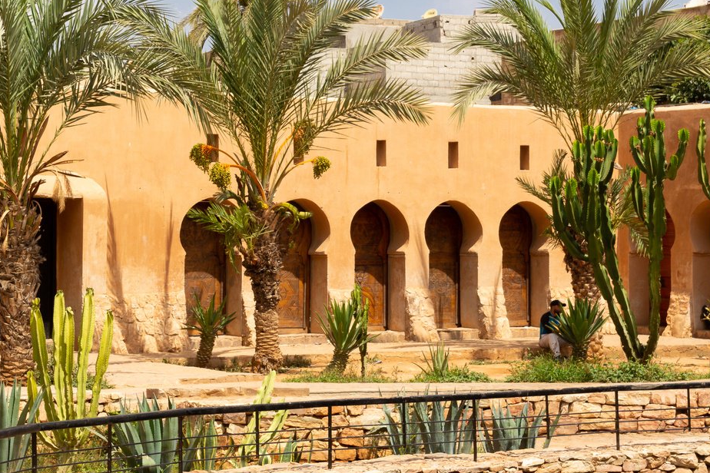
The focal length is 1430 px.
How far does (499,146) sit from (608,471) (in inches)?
541

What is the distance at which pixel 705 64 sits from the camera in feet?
75.4

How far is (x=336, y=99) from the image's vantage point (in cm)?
2180

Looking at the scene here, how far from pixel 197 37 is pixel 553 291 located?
31.2 feet

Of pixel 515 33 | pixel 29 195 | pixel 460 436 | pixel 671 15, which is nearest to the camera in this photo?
pixel 460 436

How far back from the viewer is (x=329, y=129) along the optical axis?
21078 mm

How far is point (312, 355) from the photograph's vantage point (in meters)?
22.9

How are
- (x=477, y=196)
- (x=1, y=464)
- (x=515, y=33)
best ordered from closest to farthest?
(x=1, y=464)
(x=477, y=196)
(x=515, y=33)

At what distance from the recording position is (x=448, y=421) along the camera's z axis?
14066 mm

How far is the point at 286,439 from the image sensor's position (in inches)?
541

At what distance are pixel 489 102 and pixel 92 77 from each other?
67.3 feet

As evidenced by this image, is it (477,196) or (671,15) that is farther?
(477,196)

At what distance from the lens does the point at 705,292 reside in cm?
2680

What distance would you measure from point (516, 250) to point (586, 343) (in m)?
7.37

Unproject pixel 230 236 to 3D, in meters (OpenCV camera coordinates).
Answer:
(-1.78, -0.01, 20.53)

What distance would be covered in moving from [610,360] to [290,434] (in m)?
8.32

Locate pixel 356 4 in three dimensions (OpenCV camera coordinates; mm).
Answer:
(17, -3207, 19713)

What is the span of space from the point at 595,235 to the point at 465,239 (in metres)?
7.44

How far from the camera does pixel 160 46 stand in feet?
63.1

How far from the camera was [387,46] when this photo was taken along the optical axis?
67.1 ft

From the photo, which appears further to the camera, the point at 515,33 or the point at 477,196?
the point at 515,33

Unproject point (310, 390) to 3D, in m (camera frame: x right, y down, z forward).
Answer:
(-0.53, 1.84, 17.17)

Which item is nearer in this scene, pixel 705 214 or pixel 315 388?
pixel 315 388
